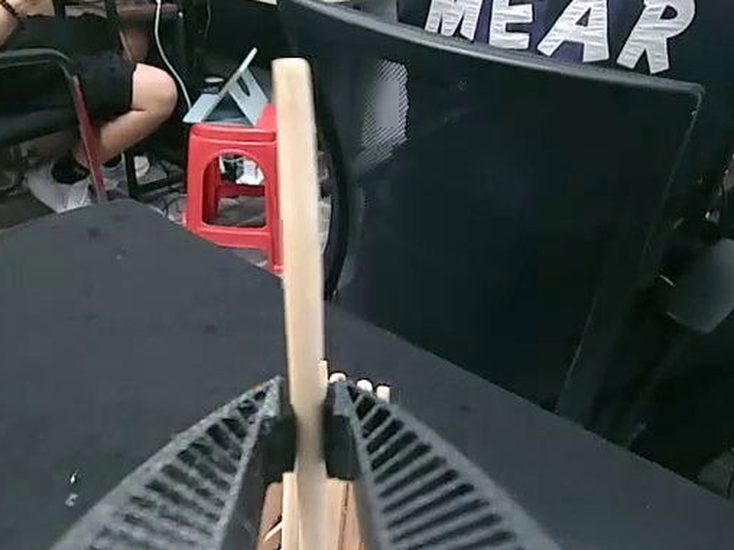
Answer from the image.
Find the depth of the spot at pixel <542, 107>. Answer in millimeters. 545mm
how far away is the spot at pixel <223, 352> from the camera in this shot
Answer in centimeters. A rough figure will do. 48cm
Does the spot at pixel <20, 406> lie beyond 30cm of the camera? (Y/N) Y
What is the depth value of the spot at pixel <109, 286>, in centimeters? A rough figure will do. 54cm
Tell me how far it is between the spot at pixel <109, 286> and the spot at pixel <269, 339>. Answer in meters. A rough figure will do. 0.15m
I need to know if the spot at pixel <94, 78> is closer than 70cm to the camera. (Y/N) N
